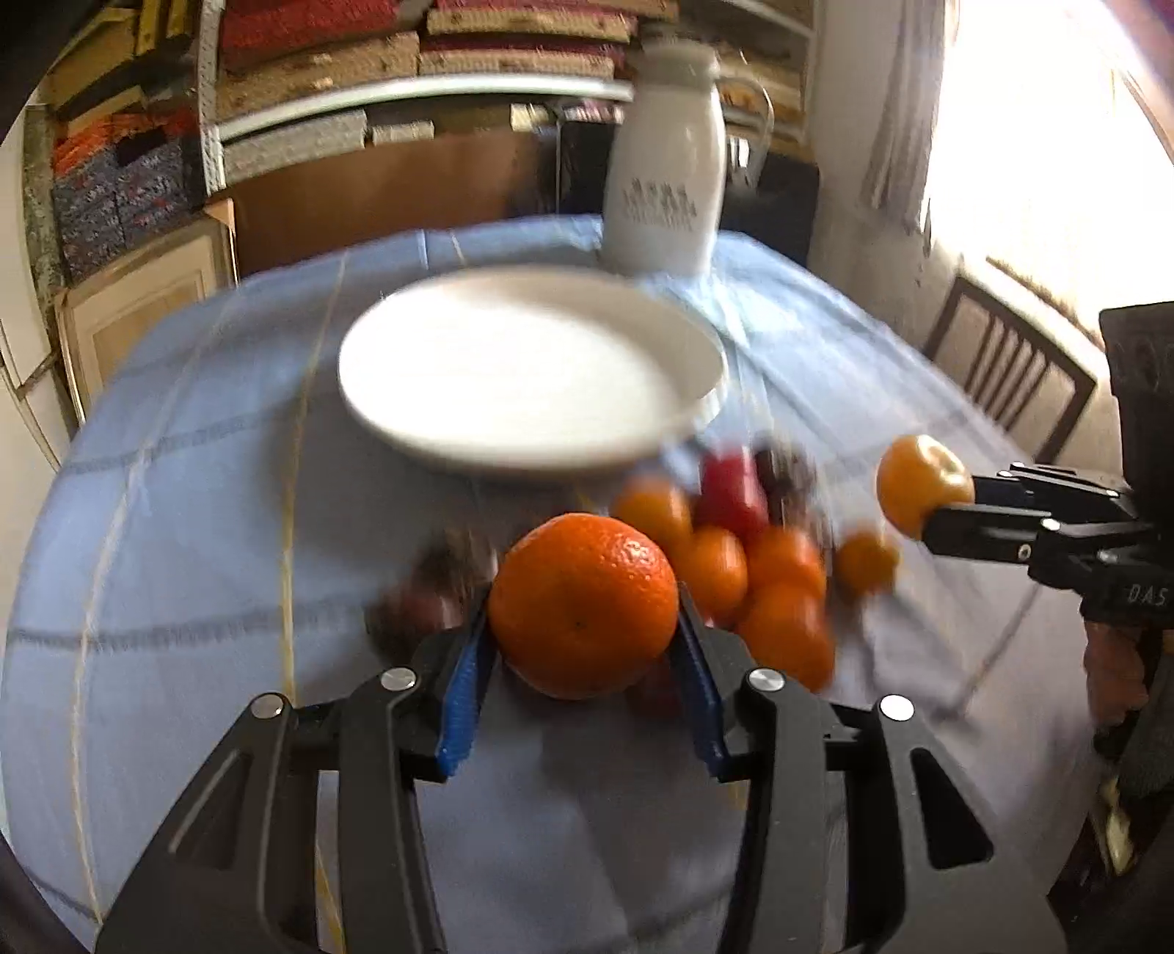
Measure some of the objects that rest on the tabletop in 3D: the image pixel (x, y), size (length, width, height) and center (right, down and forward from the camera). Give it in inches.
red fruit: [733, 499], [2.3, 1.3, 1.3], [2.7, 0.4, 8.4] in

